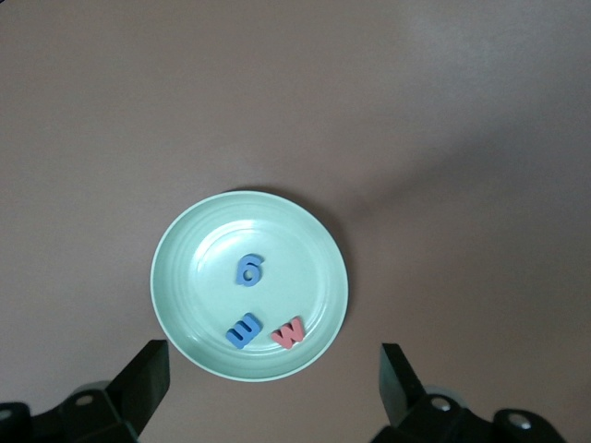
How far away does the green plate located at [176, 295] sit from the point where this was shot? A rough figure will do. 0.38 m
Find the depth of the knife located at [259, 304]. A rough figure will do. I'd need a view that shows the knife, and this one doesn't.
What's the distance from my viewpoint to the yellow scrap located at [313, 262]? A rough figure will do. I don't see the yellow scrap anywhere in the frame.
